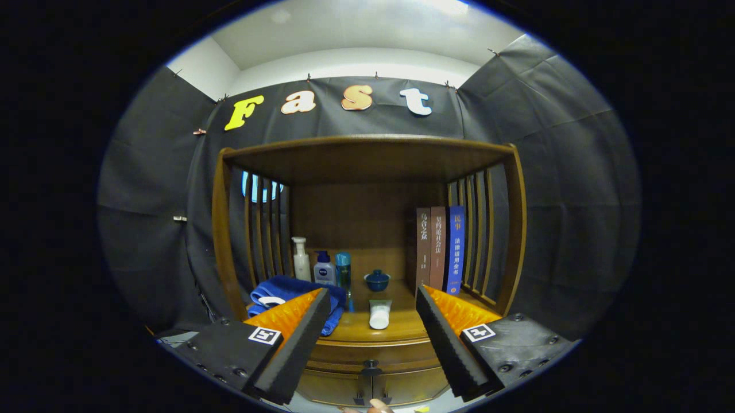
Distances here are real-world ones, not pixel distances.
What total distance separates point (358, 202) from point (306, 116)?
847 mm

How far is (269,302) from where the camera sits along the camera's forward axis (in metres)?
0.275

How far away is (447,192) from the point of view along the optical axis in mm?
585

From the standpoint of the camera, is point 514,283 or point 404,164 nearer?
point 514,283

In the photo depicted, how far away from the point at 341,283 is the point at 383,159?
36.1 cm

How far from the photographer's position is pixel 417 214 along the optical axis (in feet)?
1.434

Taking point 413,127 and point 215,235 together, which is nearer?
point 215,235

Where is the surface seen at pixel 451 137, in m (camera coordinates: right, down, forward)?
(0.497, -0.550, 1.006)

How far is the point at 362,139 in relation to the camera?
24.1 cm

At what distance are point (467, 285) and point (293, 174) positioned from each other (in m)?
0.566

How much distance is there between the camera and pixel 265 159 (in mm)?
284

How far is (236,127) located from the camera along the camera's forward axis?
929 mm

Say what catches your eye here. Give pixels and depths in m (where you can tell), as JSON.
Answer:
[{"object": "wooden cabinet", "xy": [370, 241], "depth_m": 0.605}, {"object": "small dark blue lidded bowl", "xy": [377, 280], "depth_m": 0.476}, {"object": "slim teal bottle", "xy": [343, 269], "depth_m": 0.454}, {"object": "folded blue towel", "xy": [287, 289], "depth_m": 0.345}, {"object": "black cloth wall", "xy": [551, 160]}, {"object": "white tube", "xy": [379, 314], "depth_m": 0.314}]

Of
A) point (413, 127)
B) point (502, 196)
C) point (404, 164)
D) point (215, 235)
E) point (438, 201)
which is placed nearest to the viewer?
point (215, 235)

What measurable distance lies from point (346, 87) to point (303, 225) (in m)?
1.154

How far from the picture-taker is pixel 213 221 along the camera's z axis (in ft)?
0.725

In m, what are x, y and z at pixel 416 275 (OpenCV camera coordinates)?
(0.110, 0.174, 0.439)

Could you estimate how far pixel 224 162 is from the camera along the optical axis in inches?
9.43
